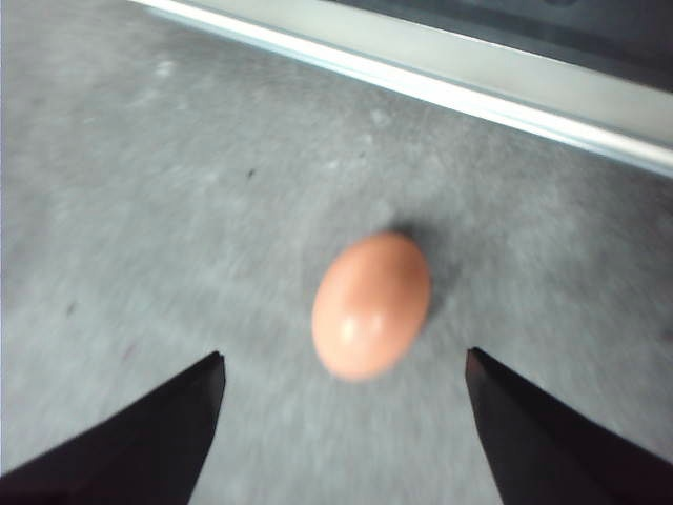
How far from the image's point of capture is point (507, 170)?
8.03 inches

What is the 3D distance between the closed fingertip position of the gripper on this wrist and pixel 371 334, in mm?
56

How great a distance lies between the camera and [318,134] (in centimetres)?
23.0

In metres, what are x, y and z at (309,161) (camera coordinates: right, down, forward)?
(-0.017, -0.043, 0.229)

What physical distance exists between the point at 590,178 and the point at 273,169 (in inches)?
5.56

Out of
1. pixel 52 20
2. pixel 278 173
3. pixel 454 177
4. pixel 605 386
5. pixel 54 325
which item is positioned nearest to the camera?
pixel 605 386

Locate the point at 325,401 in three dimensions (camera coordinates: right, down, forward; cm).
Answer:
(-0.9, 6.8, 21.4)

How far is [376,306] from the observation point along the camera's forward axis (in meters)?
0.178

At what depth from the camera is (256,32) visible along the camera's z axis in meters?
0.211

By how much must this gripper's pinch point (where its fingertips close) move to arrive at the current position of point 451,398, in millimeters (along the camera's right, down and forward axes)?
(44, 32, 77)

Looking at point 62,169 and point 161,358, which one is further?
point 62,169

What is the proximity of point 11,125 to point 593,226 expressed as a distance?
1.054 ft

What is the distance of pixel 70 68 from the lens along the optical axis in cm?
27.7

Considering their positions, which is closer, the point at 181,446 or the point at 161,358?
the point at 181,446

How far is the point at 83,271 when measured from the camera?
0.846 ft

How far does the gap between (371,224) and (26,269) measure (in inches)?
7.87

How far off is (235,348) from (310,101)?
4.96 inches

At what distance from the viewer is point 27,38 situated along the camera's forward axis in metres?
0.290

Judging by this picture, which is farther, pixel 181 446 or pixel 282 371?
pixel 282 371

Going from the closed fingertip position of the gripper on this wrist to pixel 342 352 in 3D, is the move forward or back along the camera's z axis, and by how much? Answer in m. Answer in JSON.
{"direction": "forward", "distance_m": 0.060}

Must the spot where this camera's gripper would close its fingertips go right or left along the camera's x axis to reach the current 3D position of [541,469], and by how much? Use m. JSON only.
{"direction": "right", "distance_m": 0.034}

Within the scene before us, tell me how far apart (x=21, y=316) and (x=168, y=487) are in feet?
0.747

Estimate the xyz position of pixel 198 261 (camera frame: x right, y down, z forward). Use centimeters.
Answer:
(-7.4, 0.5, 24.0)

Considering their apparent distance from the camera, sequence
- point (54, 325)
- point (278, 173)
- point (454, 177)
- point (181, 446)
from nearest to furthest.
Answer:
point (181, 446)
point (454, 177)
point (278, 173)
point (54, 325)

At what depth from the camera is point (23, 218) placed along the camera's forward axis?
27.4 centimetres

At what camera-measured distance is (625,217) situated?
0.623 feet

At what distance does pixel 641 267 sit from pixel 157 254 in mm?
222
